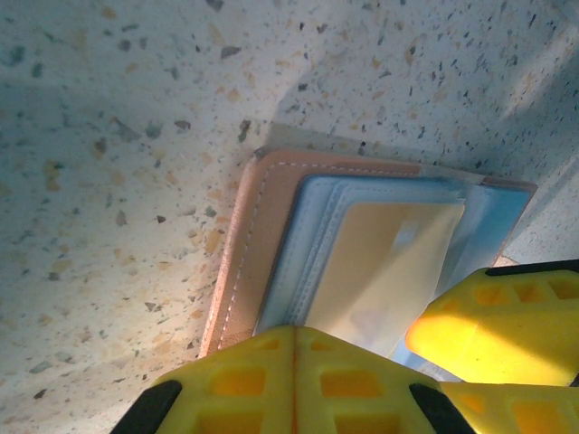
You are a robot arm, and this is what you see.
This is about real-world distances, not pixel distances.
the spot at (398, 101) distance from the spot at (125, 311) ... 3 in
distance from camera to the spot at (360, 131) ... 3 in
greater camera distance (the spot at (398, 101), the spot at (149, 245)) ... the spot at (398, 101)
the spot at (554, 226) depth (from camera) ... 10 in
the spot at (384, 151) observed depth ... 4 in
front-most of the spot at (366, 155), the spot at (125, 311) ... the spot at (125, 311)
